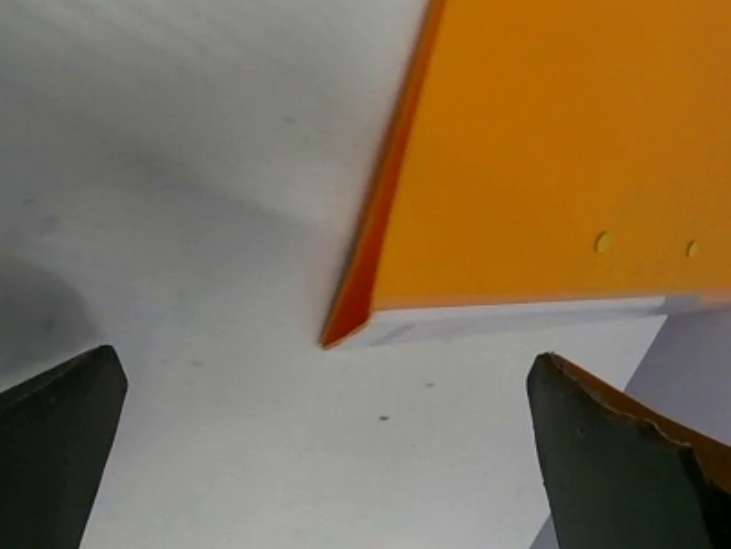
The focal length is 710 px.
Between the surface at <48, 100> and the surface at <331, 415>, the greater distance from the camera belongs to the surface at <331, 415>.
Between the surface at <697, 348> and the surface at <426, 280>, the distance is 29.1 cm.
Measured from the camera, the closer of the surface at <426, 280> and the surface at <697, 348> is the surface at <426, 280>.
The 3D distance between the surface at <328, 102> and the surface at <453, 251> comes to 6.7 cm.
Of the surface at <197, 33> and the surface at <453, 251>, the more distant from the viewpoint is the surface at <453, 251>.
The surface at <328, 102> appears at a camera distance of 16.7 cm.
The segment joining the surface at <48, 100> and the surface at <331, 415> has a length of 13.1 cm.
